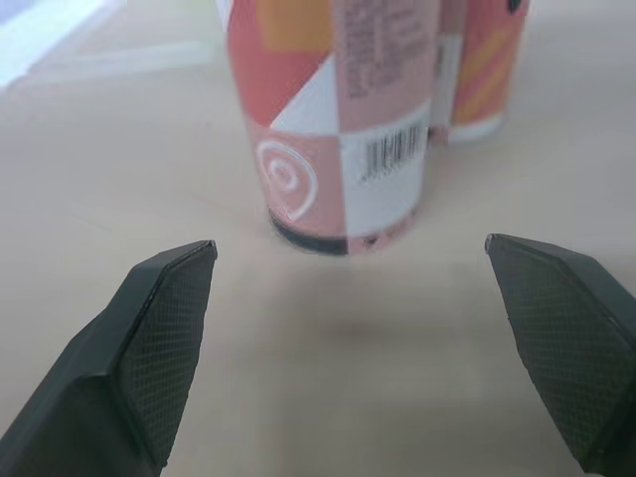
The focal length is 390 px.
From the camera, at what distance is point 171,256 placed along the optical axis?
0.08 meters

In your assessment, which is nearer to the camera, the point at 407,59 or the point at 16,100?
the point at 407,59

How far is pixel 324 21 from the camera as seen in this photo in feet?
0.30

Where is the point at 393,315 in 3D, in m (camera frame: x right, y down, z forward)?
(0.022, 0.023, 0.117)

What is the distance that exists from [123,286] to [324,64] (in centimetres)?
6.9

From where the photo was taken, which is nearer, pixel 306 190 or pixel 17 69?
pixel 306 190

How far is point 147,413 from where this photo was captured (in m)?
0.06

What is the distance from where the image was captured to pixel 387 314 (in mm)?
118

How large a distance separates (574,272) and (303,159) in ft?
0.25

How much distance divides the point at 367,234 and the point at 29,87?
30.7 cm

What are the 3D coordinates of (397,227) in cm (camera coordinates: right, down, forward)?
(2.8, -0.4, 13.9)

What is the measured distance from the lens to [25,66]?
0.34 meters

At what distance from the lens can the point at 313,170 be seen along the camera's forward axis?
0.391 feet

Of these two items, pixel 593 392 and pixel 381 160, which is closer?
pixel 593 392

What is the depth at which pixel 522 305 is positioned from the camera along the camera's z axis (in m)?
0.09

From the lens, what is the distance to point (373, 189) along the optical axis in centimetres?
12.5
